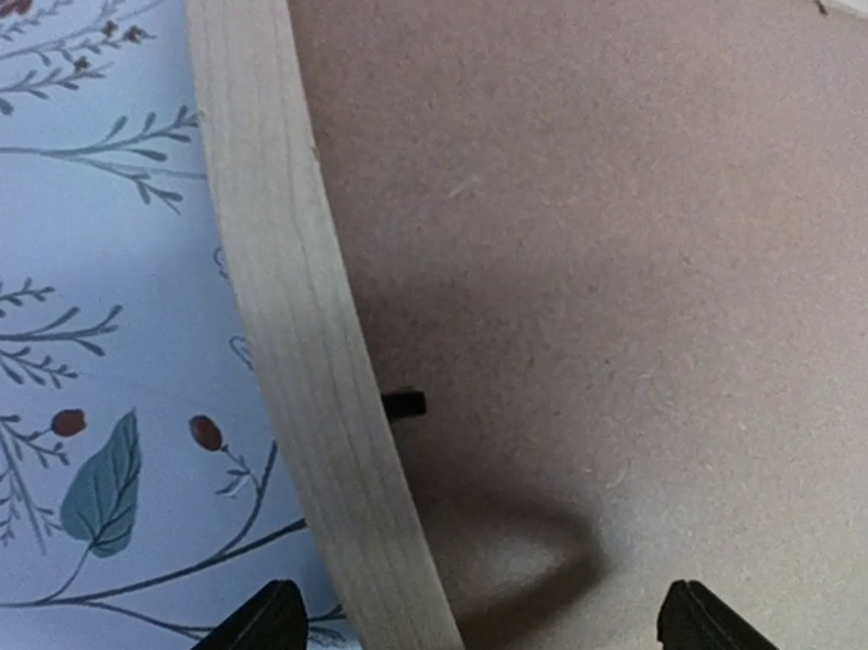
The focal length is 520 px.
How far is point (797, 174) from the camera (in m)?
0.128
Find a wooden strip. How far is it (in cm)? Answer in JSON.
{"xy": [293, 293], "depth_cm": 7.5}
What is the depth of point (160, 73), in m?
0.085
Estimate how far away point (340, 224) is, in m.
0.088
